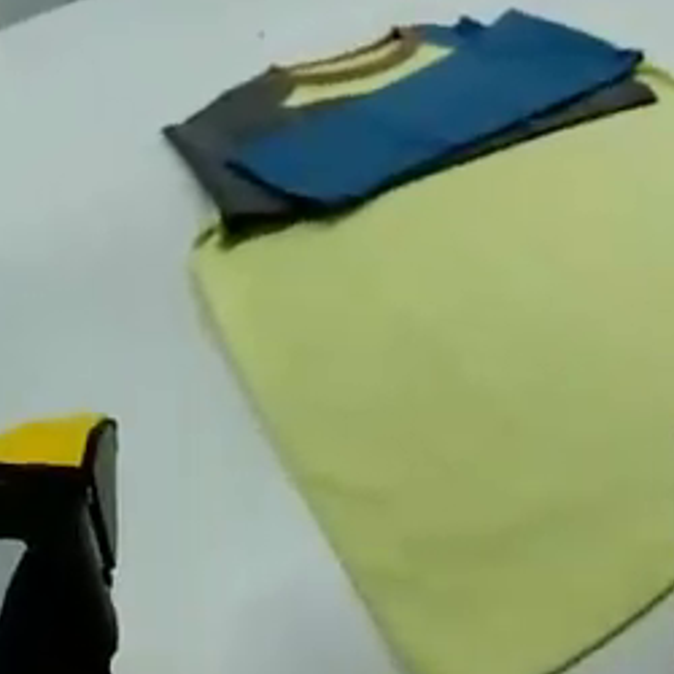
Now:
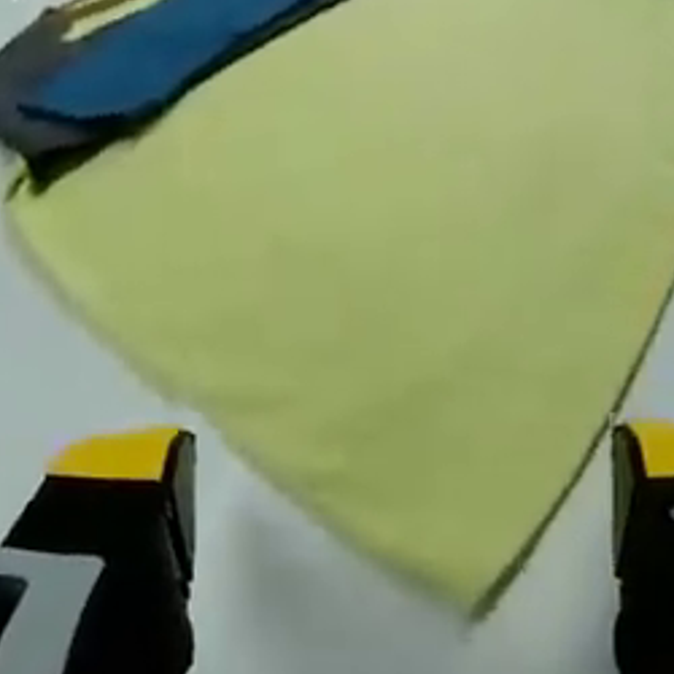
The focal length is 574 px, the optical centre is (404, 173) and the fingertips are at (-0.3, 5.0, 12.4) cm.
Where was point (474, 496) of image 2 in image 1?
[510, 633]
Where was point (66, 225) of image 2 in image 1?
[244, 286]
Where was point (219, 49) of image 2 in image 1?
[427, 157]
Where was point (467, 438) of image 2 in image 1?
[526, 584]
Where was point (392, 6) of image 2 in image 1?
[598, 146]
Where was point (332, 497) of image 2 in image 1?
[394, 601]
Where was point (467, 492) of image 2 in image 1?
[505, 628]
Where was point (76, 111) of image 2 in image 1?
[278, 183]
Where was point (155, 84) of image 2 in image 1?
[358, 176]
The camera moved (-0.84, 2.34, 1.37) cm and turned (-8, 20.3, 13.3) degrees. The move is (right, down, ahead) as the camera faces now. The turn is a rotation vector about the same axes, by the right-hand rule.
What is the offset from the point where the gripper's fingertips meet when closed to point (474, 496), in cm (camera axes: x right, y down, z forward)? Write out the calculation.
Same point in image 1: (510, 633)
Lens distortion: too large to triangulate
Depth by eye ≈ 13.1 cm
Right of the camera ≈ 1.8 cm
Down from the camera ≈ 8.4 cm
Offset = (right, down, depth) - fingertips = (1.8, 8.4, 13.1) - (-0.3, 5.0, 12.4) = (2.1, 3.4, 0.7) cm
Between the fingers? no
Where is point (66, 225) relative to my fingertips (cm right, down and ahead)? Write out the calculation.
Same point in image 1: (244, 286)
Lens distortion: large, but it mostly cancels out here
Without the rotation = (244, 286) rotated by (8, -20.3, -13.3) degrees = (27, 281)
Disparity in y = 281 - 225 = 56 px
Pixels from centre = 281 - 173 = 108 px
Depth = (focal length * move down - pixels from centre * move ahead) / disparity = (574 * 2.34 - 108 * 1.37) / 56 = (1343.16 - 147.96) / 56 = 1195.2 / 56 = 21.3 cm
Right of the camera ≈ -14.4 cm
Down from the camera ≈ 2.2 cm
Offset = (right, down, depth) - fingertips = (-14.4, 2.2, 21.3) - (-0.3, 5.0, 12.4) = (-14.1, -2.8, 8.9) cm
Between the fingers? no
